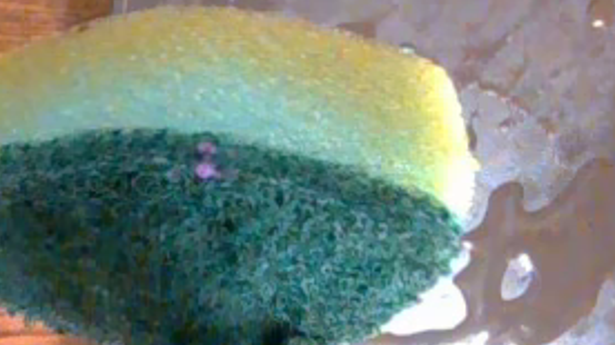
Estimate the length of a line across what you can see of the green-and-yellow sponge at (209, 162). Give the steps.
Real size ~ 4.1 cm
Endpoints: (111, 342), (288, 20)
Apparent size = sqrt((288 - 111)**2 + (342 - 20)**2) = 367 px
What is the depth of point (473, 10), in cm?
23.3
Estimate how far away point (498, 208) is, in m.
0.254
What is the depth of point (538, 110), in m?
0.248
